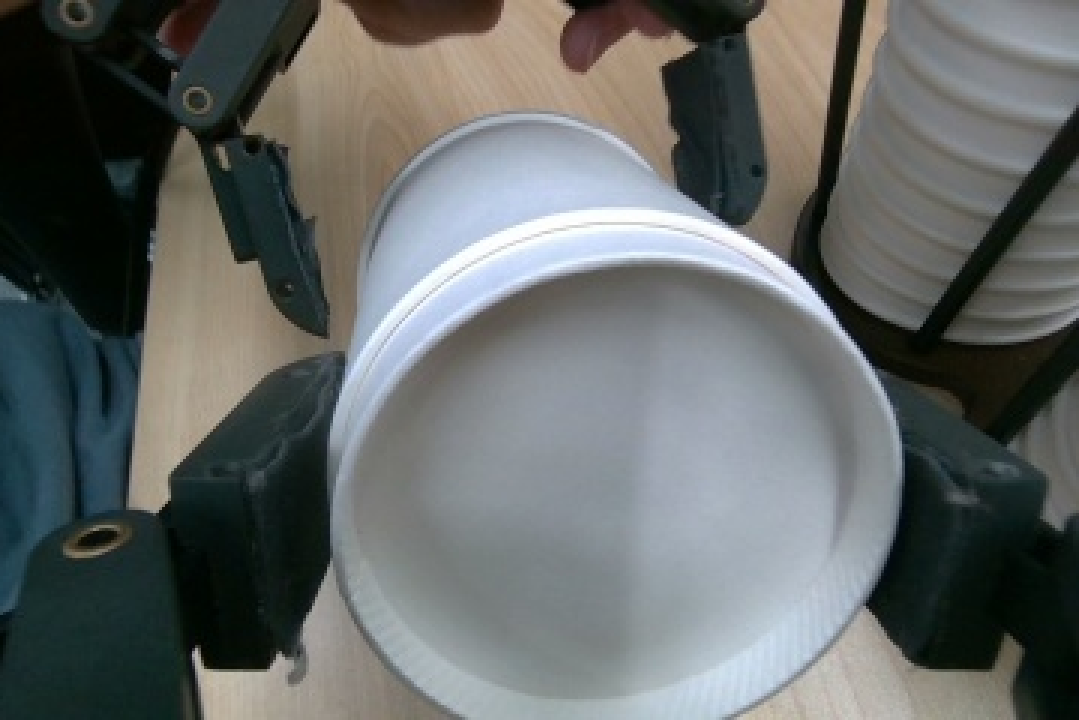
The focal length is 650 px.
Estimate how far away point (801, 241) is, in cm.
24.8
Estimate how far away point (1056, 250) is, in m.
0.172
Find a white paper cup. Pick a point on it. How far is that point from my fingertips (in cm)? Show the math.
Where the fingertips would meet: pixel (568, 397), depth ≈ 11.2 cm
White paper cup: pixel (618, 463), depth ≈ 7.1 cm
Ahead = object depth − fingertip depth = 7.1 − 11.2 = -4.1 cm
Right of the fingertips ≈ 0.2 cm
Down from the fingertips ≈ 0.5 cm
Straight-line distance = √(ahead² + right² + down²) = √((-4.1)² + 0.2² + 0.5²) = 4.1 cm
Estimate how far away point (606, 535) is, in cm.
7.4
